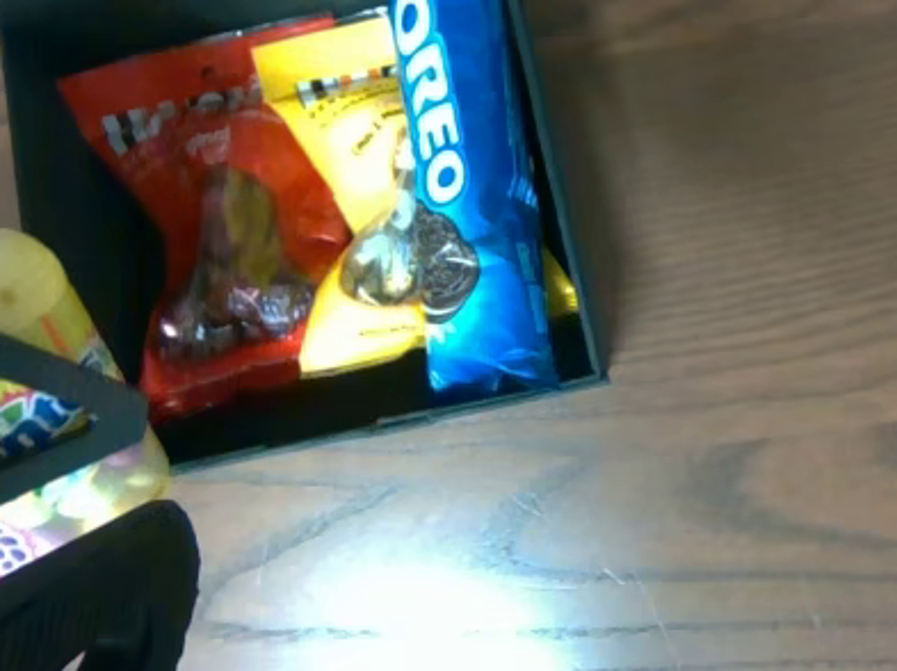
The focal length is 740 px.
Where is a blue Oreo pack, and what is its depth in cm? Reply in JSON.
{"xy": [478, 233], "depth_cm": 24.7}
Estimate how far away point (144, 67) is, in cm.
30.3
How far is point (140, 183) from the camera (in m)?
0.310
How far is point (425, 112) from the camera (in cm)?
25.5
